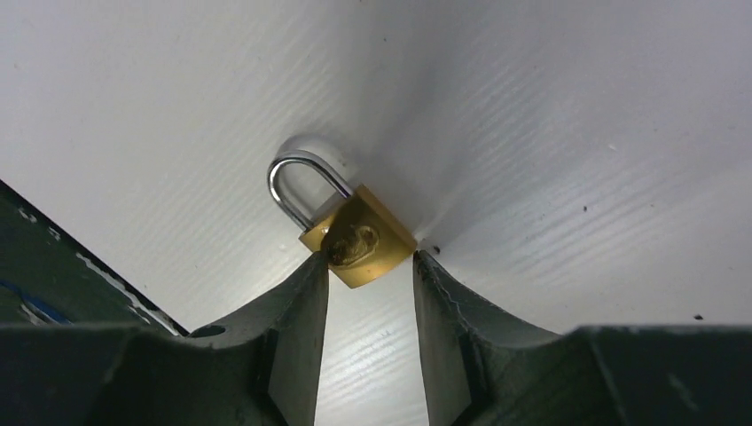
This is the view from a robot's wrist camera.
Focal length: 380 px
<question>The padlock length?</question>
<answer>Around 2.4 inches, longest side.</answer>
